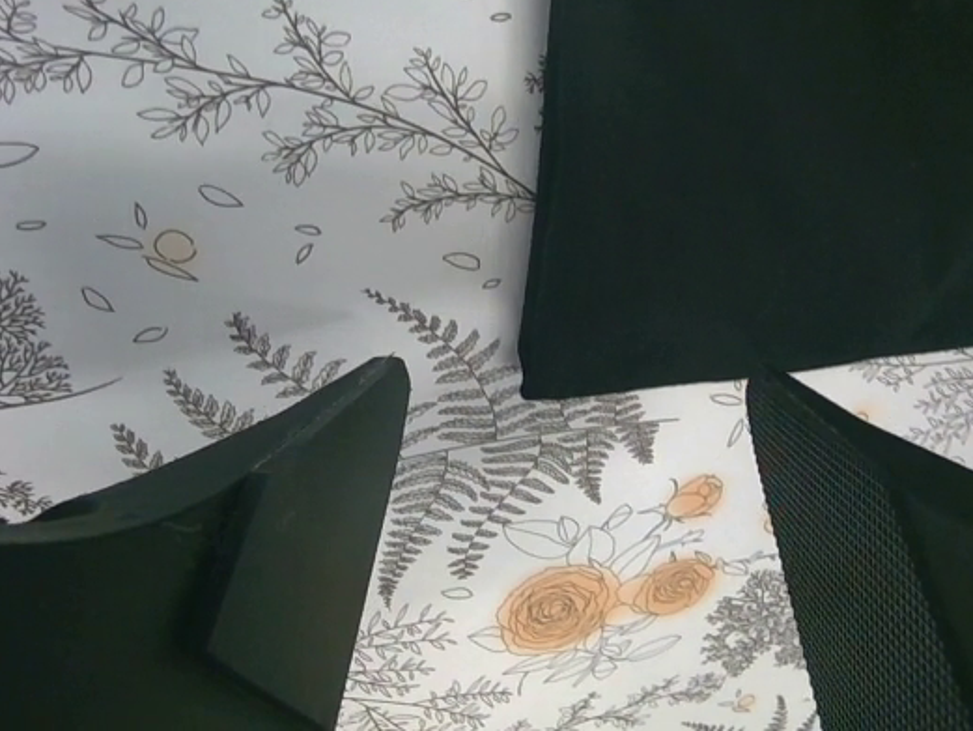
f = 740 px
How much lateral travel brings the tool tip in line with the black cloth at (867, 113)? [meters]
right 0.070 m
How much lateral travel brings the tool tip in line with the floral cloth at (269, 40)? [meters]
left 0.056 m
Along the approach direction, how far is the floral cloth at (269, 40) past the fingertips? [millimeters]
39 mm
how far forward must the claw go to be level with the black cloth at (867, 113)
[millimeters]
62 mm
